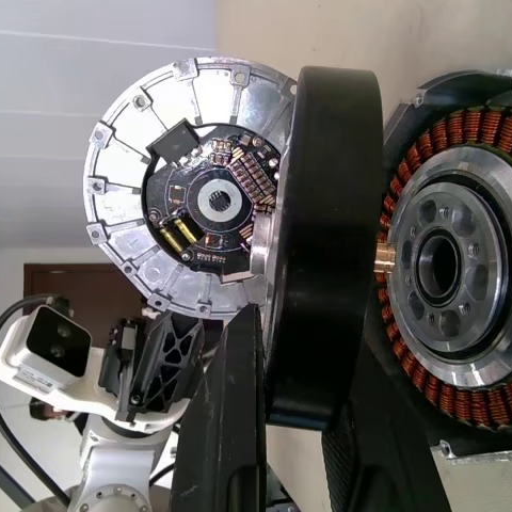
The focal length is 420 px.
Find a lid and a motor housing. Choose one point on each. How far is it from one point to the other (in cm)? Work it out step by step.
Lid: pixel (188, 186), depth ≈ 13.7 cm
Motor housing: pixel (476, 266), depth ≈ 10.7 cm
Gap across the image ≈ 8.1 cm
Depth gap = 13.7 − 10.7 = 3.0 cm
Distance = √(gap across the image² + depth gap²) = √(8.1² + 3.0²) = 8.6 cm
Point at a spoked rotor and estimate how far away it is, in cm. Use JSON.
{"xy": [322, 245], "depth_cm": 5.9}
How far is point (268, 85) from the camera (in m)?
0.121
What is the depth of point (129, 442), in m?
0.283
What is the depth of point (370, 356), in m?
0.081
